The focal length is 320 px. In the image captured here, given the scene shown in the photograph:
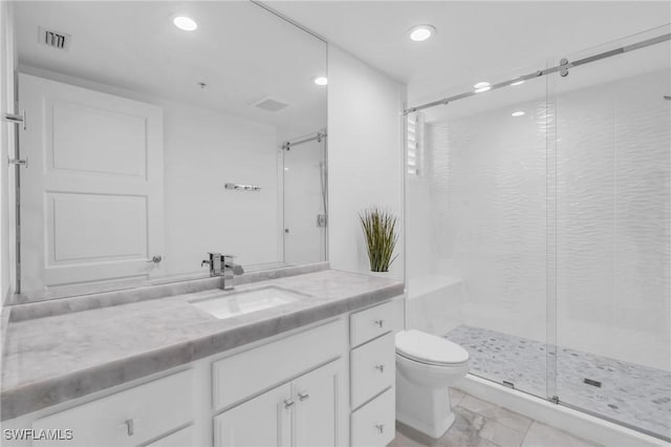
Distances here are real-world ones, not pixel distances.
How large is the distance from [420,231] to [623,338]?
1.66m

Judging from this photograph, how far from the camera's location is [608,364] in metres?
2.35

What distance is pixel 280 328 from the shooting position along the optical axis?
1.01m

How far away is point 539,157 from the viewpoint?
104 inches

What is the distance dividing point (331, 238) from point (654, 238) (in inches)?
87.6

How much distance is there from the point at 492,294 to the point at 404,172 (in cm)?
141

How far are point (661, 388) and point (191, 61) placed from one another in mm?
3322

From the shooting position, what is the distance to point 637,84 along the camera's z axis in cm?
221

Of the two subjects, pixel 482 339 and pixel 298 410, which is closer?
pixel 298 410

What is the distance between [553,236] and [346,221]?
1.62 m

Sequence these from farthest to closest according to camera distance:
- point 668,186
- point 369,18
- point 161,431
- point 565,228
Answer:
point 565,228
point 668,186
point 369,18
point 161,431

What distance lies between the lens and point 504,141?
2803 mm

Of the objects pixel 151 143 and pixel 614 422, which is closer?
pixel 151 143

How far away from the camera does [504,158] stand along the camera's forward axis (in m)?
2.81

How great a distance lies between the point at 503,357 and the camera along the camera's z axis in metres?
2.53

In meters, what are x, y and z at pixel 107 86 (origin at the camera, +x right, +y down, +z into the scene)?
(-0.86, -0.52, 1.21)

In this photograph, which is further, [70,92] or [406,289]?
[406,289]

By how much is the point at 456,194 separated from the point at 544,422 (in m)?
1.83

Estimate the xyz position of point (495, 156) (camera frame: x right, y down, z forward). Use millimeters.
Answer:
(1426, -594, 2855)

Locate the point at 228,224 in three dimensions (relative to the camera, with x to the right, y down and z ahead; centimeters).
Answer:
(-52, 0, 155)

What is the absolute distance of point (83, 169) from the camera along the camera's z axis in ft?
3.75

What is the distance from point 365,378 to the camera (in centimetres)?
138

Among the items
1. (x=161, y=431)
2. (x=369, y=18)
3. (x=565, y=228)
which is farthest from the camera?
(x=565, y=228)
